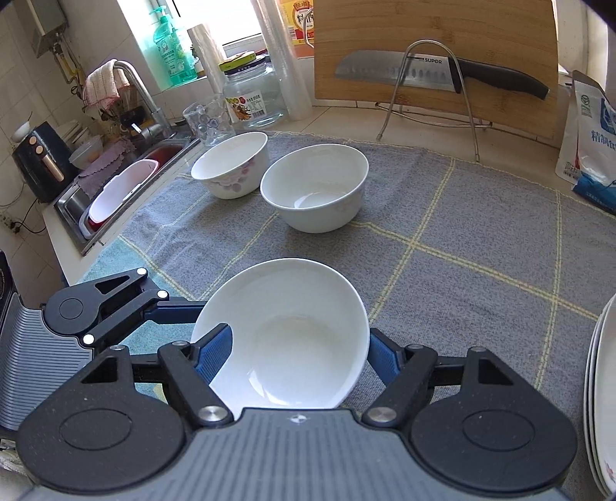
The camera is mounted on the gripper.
pixel [340, 332] distance from viewpoint:
14.8 centimetres
viewer distance to the sink at [76, 204]:
79.9 centimetres
pixel [372, 234] depth (from camera):
26.8 centimetres
pixel [163, 161] z-depth:
60.4 centimetres
